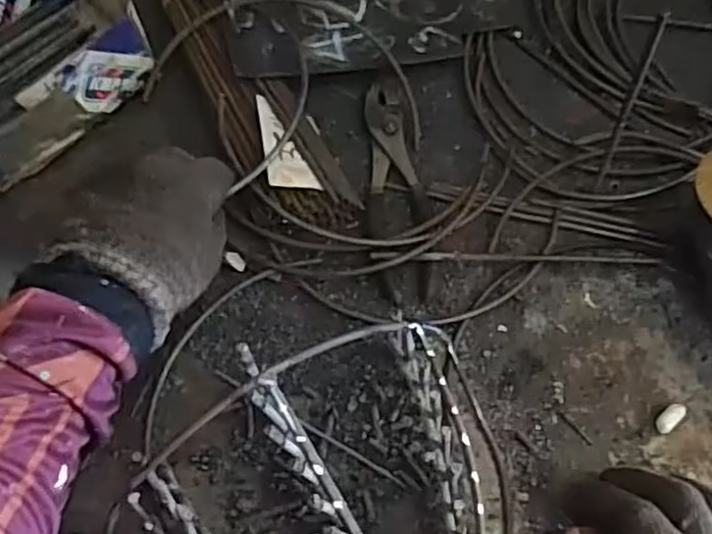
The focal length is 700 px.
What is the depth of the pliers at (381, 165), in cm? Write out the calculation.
Edge pixels: (389, 79), (398, 307)
True size parallel to the image plane ≈ 18.1 cm
Size in pixels = √((398 - 389)² + (307 - 79)²) = 228 px
Depth = focal length · true size / size in pixels = 700 · 18.1 / 228 = 55.6 cm
